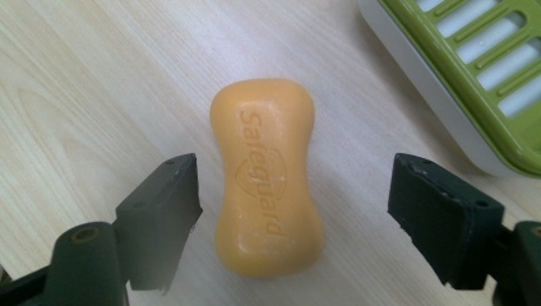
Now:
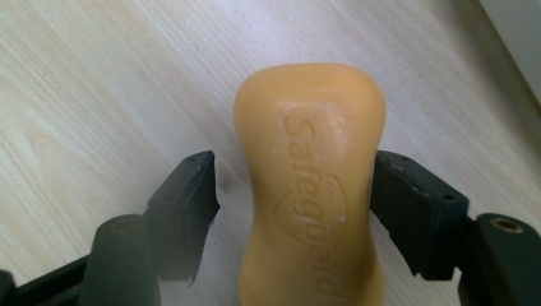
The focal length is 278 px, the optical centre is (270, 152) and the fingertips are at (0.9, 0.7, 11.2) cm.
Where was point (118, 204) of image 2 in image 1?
[126, 190]
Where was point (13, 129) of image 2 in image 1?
[51, 137]
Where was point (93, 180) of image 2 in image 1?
[108, 172]
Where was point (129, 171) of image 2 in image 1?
[135, 164]
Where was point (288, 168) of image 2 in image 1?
[243, 145]
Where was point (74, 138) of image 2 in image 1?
[96, 142]
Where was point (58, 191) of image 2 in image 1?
[81, 182]
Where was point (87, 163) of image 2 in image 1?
[104, 160]
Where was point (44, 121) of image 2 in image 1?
[74, 130]
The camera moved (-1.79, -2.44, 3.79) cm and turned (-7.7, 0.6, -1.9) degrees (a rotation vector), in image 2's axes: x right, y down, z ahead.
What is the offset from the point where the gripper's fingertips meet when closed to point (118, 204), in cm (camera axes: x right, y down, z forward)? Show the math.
In image 1: (126, 190)
Lens distortion: small
With the camera's turn undone = (126, 190) rotated by (7.7, -0.6, 1.9) degrees = (123, 148)
Shift in y = 148 - 204 = -56 px
Pixels from centre = 148 - 152 = -4 px
Depth = (focal length * move down - pixels from centre * move ahead) / shift = (278 * (-2.44) - (-4) * 3.79) / (-56) = (-678.32 - (-15.16)) / (-56) = -663.16 / (-56) = 11.8 cm
Right of the camera = (x - centre x) * depth / focal length = (118 - 270) * 11.8 / 278 = -6.5 cm
Down from the camera = (y - centre y) * depth / focal length = (204 - 152) * 11.8 / 278 = 2.2 cm
Offset = (right, down, depth) - fingertips = (-6.5, 2.2, 11.8) - (0.9, 0.7, 11.2) = (-7.4, 1.5, 0.6) cm
Between the fingers? no
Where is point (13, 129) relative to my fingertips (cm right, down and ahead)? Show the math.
In image 1: (51, 137)
Lens distortion: small
With the camera's turn undone = (51, 137) rotated by (7.7, -0.6, 1.9) degrees = (43, 91)
Shift in y = 91 - 129 = -38 px
Pixels from centre = 91 - 152 = -61 px
Depth = (focal length * move down - pixels from centre * move ahead) / shift = (278 * (-2.44) - (-61) * 3.79) / (-38) = (-678.32 - (-231.19)) / (-38) = -447.13 / (-38) = 11.8 cm
Right of the camera = (x - centre x) * depth / focal length = (13 - 270) * 11.8 / 278 = -10.9 cm
Down from the camera = (y - centre y) * depth / focal length = (129 - 152) * 11.8 / 278 = -1.0 cm
Offset = (right, down, depth) - fingertips = (-10.9, -1.0, 11.8) - (0.9, 0.7, 11.2) = (-11.8, -1.7, 0.6) cm
Between the fingers? no
